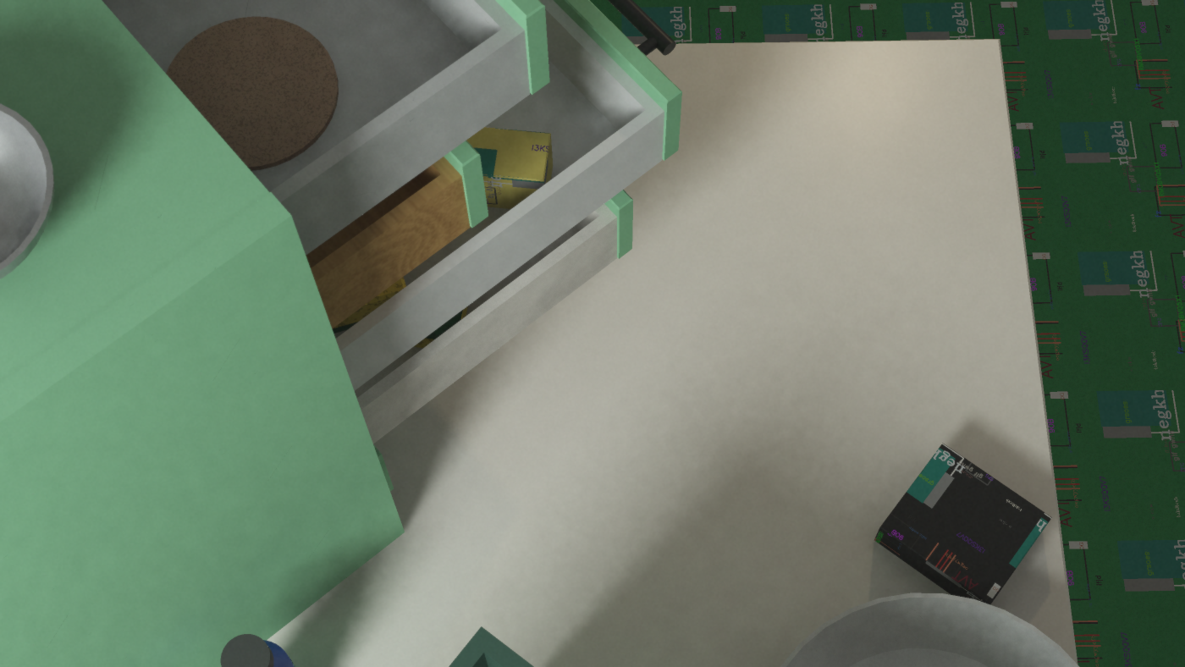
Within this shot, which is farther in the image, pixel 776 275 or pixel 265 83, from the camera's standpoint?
pixel 776 275

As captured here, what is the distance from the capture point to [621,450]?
1251 millimetres

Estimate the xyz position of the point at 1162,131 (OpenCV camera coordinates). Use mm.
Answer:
(746, -264, 2297)

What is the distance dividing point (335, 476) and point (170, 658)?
6.44 inches

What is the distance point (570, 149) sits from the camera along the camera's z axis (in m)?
1.121

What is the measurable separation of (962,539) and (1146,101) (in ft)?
4.277

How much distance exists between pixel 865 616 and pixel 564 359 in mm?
288

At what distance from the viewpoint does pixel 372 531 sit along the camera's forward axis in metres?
1.182

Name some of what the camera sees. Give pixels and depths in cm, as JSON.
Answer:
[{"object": "box", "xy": [961, 527], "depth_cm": 119.3}]

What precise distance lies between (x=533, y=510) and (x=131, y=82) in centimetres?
50.4

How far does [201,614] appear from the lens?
1081mm

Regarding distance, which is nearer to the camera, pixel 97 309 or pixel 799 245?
pixel 97 309

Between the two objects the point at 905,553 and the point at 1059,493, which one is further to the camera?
the point at 1059,493

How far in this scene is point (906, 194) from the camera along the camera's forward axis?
52.47 inches

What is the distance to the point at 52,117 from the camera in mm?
821

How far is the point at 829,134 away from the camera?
1355mm

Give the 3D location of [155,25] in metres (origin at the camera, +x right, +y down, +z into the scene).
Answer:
(-0.236, -0.166, 0.947)

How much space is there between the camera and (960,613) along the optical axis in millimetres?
1163
